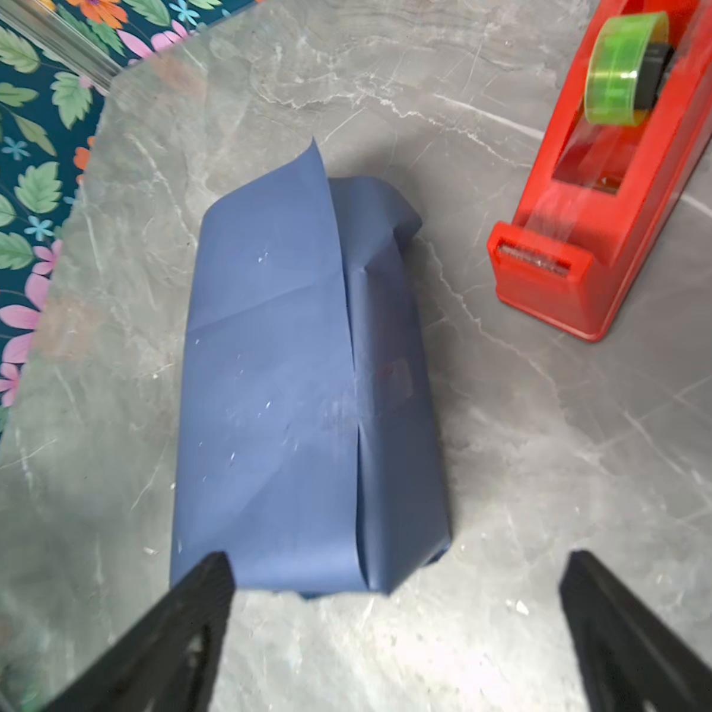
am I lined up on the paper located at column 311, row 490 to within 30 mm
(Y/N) N
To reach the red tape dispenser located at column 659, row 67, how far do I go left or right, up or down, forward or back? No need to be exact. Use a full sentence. Relative to the gripper's fingertips, the red tape dispenser is positioned 104 mm right, 108 mm up and 119 mm forward.
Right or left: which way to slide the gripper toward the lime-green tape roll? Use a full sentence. Aligning the TCP with the lime-green tape roll requires a shift to the right.
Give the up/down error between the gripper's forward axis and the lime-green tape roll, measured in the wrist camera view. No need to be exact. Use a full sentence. Relative to where the jaws point in the wrist view, the lime-green tape roll is 119 mm up.
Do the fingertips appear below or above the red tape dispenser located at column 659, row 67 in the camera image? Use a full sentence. The fingertips appear below the red tape dispenser located at column 659, row 67 in the camera image.
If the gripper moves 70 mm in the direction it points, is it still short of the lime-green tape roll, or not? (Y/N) Y
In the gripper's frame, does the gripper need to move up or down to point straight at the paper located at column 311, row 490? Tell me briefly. The gripper should go down.
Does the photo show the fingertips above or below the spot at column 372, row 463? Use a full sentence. The fingertips appear below the spot at column 372, row 463 in the photo.
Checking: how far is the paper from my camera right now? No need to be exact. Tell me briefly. The paper appears at a camera distance of 172 mm.
